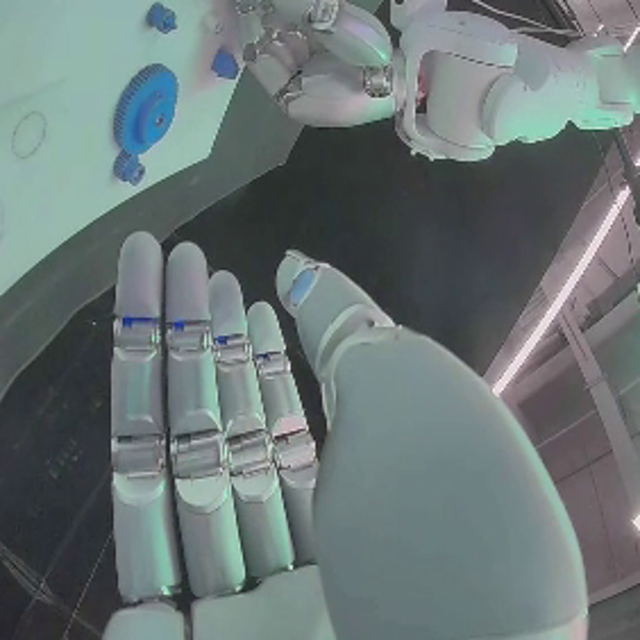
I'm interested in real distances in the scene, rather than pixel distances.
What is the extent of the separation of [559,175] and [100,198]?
5.098 ft

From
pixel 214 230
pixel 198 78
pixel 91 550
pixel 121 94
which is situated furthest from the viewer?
pixel 214 230

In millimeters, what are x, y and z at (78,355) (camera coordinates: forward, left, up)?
(633, 606, -46)

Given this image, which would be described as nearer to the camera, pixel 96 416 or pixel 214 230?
pixel 96 416

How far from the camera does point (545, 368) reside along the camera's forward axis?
2.432 metres

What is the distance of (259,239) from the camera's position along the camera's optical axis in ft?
3.432

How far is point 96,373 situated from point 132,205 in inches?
21.65

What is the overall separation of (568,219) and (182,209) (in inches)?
58.91

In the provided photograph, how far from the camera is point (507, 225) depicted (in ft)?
3.628

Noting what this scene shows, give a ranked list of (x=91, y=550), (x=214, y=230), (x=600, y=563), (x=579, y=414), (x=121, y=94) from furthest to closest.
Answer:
(x=579, y=414) → (x=600, y=563) → (x=214, y=230) → (x=91, y=550) → (x=121, y=94)

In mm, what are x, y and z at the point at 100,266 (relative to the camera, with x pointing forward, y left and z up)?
(290, 239, 54)

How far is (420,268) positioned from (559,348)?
2.287 m

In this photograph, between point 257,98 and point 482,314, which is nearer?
point 257,98

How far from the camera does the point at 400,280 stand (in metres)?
1.144

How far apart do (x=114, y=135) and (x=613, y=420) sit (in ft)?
8.678

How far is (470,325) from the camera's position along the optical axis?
1196mm

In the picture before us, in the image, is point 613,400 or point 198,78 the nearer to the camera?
point 198,78

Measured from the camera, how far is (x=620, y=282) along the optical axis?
2116mm

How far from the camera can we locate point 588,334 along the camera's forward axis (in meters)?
2.143

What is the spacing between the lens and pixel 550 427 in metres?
2.201

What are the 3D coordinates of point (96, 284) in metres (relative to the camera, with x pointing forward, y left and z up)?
(0.298, 0.252, 0.040)

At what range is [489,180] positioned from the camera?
3.507 ft

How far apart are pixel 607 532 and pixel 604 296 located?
6.053 feet
